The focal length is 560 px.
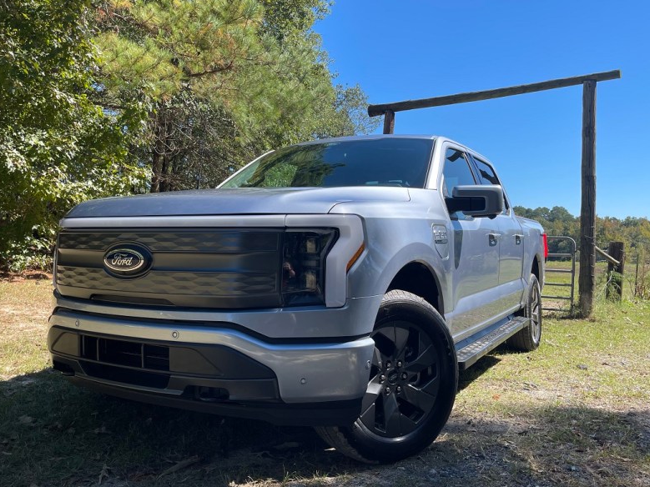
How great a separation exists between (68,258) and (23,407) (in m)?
1.41

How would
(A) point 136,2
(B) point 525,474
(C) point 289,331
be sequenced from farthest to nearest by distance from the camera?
(A) point 136,2 > (B) point 525,474 > (C) point 289,331

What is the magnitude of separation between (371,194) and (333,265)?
0.60m

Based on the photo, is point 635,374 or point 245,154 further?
point 245,154

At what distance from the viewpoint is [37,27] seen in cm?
863

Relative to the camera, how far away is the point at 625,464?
9.97 ft

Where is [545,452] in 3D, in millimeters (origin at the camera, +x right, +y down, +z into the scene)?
(1240, 1177, 3181)

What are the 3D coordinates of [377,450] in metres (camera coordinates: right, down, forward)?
(0.26, 1.03, 2.78)

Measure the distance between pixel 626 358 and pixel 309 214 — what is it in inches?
202

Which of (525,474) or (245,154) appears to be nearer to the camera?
(525,474)

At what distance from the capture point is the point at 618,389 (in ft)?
15.5

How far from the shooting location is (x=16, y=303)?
7.86 metres

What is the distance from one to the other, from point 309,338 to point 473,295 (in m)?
1.92

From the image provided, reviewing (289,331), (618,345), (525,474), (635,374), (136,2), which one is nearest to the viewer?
(289,331)

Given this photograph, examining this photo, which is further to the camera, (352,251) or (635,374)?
(635,374)

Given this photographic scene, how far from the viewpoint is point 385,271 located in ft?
8.84

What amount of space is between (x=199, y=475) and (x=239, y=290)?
1.08 meters

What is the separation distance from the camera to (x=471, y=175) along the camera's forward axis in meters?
4.78

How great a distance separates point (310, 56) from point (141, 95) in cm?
739

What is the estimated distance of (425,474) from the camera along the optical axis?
112 inches

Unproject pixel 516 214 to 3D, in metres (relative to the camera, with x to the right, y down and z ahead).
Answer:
(2.04, -0.31, 5.99)

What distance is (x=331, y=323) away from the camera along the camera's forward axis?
8.06 feet

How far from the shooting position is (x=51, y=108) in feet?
29.7
